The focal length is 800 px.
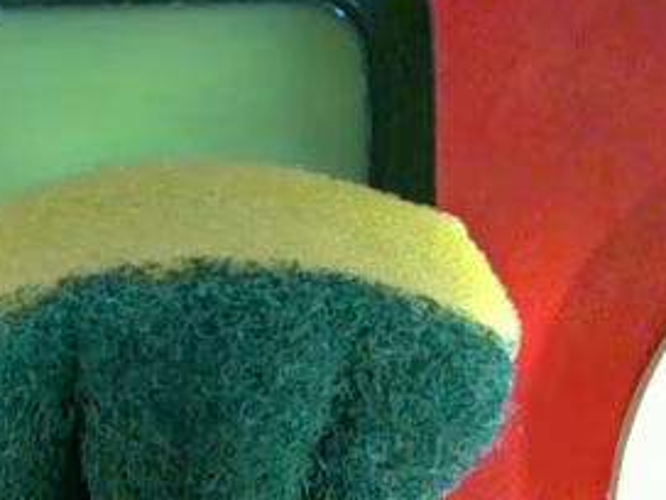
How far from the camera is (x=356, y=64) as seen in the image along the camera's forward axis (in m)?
0.23

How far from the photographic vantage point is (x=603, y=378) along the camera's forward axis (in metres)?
0.24

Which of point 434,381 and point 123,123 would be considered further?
point 123,123

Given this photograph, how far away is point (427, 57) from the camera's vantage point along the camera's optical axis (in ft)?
0.64

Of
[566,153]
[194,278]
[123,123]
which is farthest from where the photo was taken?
[566,153]

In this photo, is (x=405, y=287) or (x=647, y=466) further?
(x=647, y=466)

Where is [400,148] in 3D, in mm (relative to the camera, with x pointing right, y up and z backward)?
(17, 26, -213)

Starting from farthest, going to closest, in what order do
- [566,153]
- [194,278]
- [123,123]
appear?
[566,153], [123,123], [194,278]

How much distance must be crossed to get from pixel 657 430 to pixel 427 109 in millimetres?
115

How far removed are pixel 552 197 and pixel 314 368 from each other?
0.600 feet

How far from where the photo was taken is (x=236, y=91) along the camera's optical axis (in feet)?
0.73

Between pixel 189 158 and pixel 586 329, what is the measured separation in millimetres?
122

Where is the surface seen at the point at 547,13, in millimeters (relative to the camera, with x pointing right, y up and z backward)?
(59, 67, -239)

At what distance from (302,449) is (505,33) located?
191 millimetres

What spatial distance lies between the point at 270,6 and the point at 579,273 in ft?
0.38

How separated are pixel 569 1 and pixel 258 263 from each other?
0.21m

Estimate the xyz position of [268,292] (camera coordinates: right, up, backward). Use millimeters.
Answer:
(-5, -3, -62)

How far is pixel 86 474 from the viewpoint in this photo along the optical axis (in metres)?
0.07

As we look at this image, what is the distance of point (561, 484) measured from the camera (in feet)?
0.76

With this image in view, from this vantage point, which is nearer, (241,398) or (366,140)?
(241,398)

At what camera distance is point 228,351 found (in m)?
0.06

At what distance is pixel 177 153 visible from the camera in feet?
0.72

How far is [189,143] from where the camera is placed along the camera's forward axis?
221 millimetres
